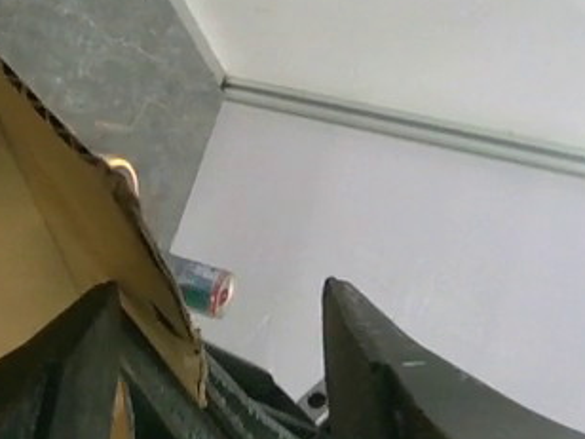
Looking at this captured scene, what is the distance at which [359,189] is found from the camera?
993mm

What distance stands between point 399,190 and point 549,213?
0.184 meters

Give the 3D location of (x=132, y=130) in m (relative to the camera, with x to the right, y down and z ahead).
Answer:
(-0.171, -0.095, 0.777)

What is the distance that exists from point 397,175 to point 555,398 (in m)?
0.327

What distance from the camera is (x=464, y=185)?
3.192ft

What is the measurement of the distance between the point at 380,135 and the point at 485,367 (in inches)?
12.72

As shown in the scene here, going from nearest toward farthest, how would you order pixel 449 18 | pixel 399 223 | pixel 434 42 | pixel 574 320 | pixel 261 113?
pixel 449 18 < pixel 434 42 < pixel 574 320 < pixel 399 223 < pixel 261 113

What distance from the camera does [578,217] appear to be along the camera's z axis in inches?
36.96

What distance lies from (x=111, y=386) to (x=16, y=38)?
0.488 meters

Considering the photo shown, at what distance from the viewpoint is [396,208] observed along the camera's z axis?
979 millimetres

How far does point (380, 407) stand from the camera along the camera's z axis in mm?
95

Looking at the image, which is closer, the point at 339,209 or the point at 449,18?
the point at 449,18

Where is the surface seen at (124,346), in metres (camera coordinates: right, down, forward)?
(-0.037, 0.028, 0.162)

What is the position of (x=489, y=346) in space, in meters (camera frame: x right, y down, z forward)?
(0.233, 0.151, 0.915)

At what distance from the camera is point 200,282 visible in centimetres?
77.4

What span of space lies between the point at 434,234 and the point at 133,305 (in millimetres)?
833

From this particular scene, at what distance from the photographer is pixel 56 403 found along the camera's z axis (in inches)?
3.61

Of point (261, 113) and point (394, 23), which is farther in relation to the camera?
point (261, 113)

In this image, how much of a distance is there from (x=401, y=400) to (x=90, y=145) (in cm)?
65.8

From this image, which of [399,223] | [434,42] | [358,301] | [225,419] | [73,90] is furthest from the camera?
[399,223]

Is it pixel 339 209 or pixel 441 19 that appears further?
pixel 339 209

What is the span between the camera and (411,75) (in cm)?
87.8

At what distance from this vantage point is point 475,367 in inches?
35.86
